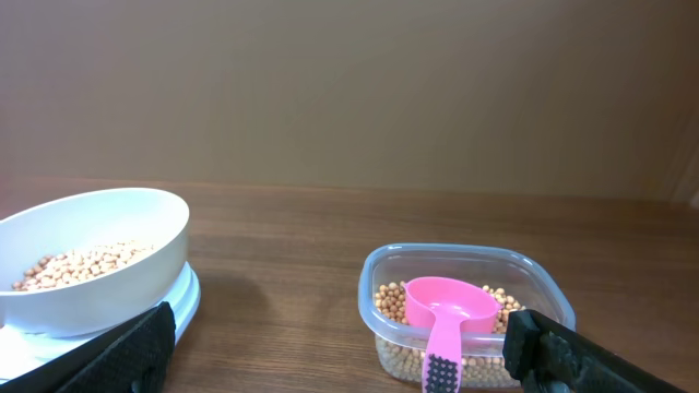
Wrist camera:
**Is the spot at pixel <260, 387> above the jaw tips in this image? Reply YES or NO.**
NO

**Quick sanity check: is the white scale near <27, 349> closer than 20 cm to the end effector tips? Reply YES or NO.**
NO

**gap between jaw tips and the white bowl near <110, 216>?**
37.2 cm

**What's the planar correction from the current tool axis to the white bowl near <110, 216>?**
25.1 cm to the left, 10.3 cm down

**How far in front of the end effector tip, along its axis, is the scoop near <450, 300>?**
17.7 cm

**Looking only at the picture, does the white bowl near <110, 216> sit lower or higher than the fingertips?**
Higher

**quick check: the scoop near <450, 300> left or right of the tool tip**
Right

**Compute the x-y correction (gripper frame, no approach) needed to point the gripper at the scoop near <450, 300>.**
9.2 cm to the right, 14.5 cm down

